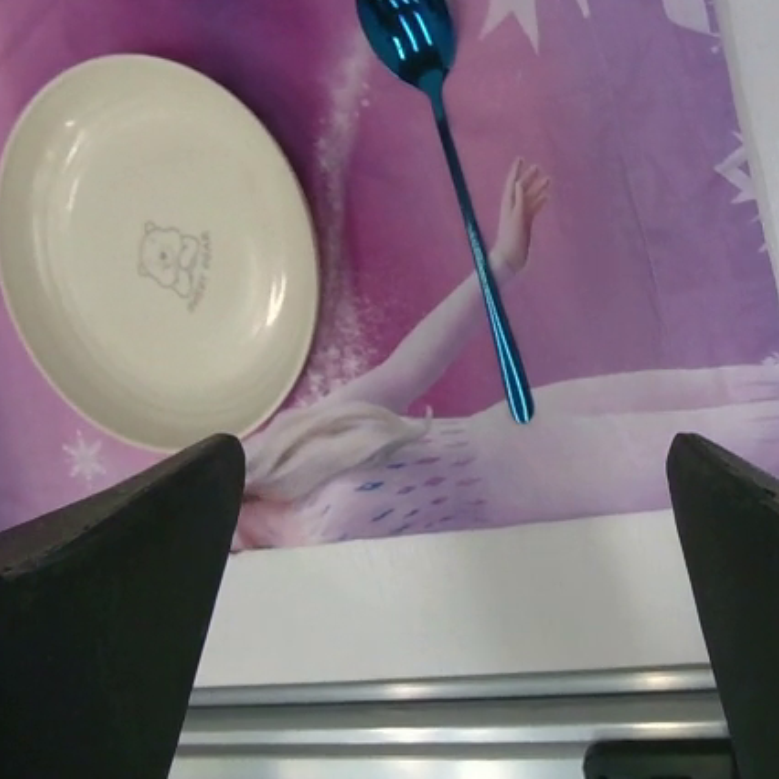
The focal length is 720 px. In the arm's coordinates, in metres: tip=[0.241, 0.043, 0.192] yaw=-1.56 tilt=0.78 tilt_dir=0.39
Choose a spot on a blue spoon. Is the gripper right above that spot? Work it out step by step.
Blue spoon: pixel (405, 15)
Where the gripper would land: (597, 332)
Error right in the image ≈ -0.079 m
Error up in the image ≈ 0.130 m
Image right, in the arm's axes = (cos(yaw), sin(yaw)) = (cos(-1.56), sin(-1.56)) = (0.011, -1.000)
Image up, in the arm's axes = (-sin(yaw), cos(yaw)) = (1.000, 0.011)
Move = error right × image right + error up × image up = -0.079 × (0.011, -1.000) + 0.130 × (1.000, 0.011) = (0.129, 0.080) m
Goal = tip + move = (0.241, 0.043) + (0.129, 0.080) = (0.370, 0.123) m
Length of the move = √(0.129² + 0.080²) = 0.152 m
Lined up (within 0.02 m)? 0.152 ≥ 0.02, so no
